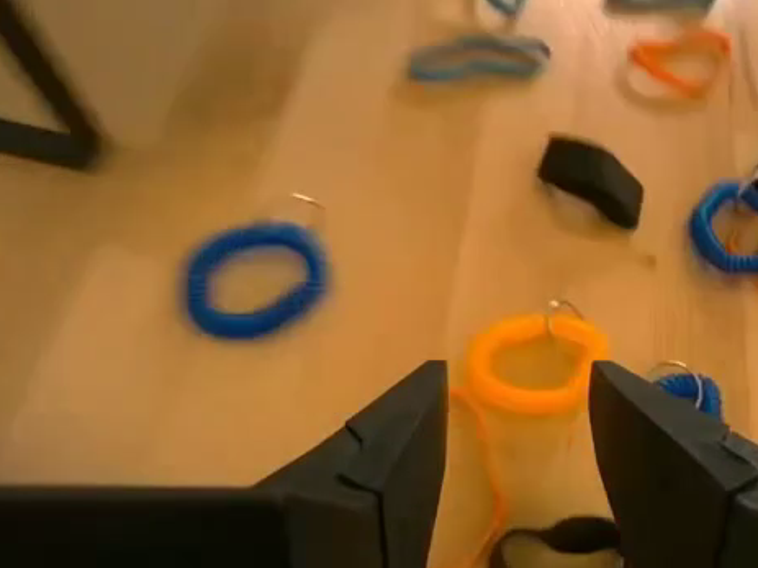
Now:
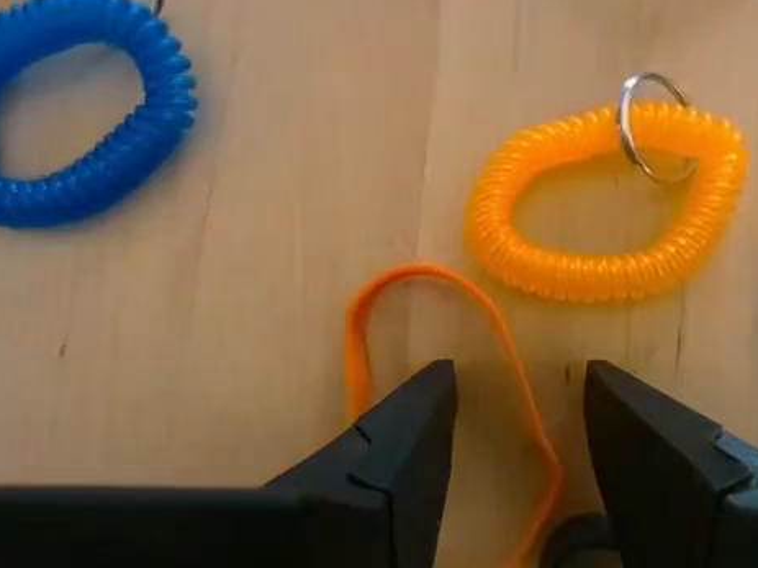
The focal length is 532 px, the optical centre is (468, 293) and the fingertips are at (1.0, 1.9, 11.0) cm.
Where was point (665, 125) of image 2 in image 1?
[570, 326]
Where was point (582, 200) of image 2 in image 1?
[524, 360]
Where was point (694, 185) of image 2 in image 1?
[581, 360]
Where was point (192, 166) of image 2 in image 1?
[316, 318]
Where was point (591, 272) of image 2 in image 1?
[529, 398]
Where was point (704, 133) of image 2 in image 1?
[589, 332]
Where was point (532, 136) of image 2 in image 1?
[502, 322]
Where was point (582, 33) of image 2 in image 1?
[530, 275]
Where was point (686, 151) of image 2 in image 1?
[580, 341]
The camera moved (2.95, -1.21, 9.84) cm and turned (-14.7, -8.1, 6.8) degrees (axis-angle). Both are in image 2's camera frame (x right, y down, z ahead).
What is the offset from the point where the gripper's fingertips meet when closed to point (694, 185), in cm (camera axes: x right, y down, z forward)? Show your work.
In image 1: (581, 360)
Lens distortion: small
Without the rotation = (581, 360) rotated by (14.7, 8.1, -6.8) degrees = (663, 204)
Parallax in x = 663 - 694 = -31 px
Pixels from centre = 663 - 468 = 195 px
Depth = (focal length * move right - pixels from centre * move ahead) / parallax = (532 * 2.95 - 195 * 9.84) / (-31) = (1569.4 - 1918.8) / (-31) = -349.4 / (-31) = 11.3 cm
Right of the camera = (x - centre x) * depth / focal length = (694 - 468) * 11.3 / 532 = 4.8 cm
Down from the camera = (y - centre y) * depth / focal length = (185 - 293) * 11.3 / 532 = -2.3 cm
From the fingertips = (right, down, depth) - fingertips = (4.8, -2.3, 11.3) - (1.0, 1.9, 11.0) = (3.8, -4.2, 0.3) cm
Between the fingers? no
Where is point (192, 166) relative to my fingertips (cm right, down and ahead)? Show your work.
In image 1: (316, 318)
Lens distortion: small
Without the rotation = (316, 318) rotated by (14.7, 8.1, -6.8) degrees = (389, 195)
Parallax in x = 389 - 192 = 197 px
Pixels from centre = 389 - 468 = -79 px
Depth = (focal length * move right - pixels from centre * move ahead) / parallax = (532 * 2.95 - (-79) * 9.84) / 197 = (1569.4 - (-777.36)) / 197 = 2346.76 / 197 = 11.9 cm
Right of the camera = (x - centre x) * depth / focal length = (192 - 468) * 11.9 / 532 = -6.2 cm
Down from the camera = (y - centre y) * depth / focal length = (166 - 293) * 11.9 / 532 = -2.8 cm
From the fingertips = (right, down, depth) - fingertips = (-6.2, -2.8, 11.9) - (1.0, 1.9, 11.0) = (-7.2, -4.7, 0.9) cm
Between the fingers? no
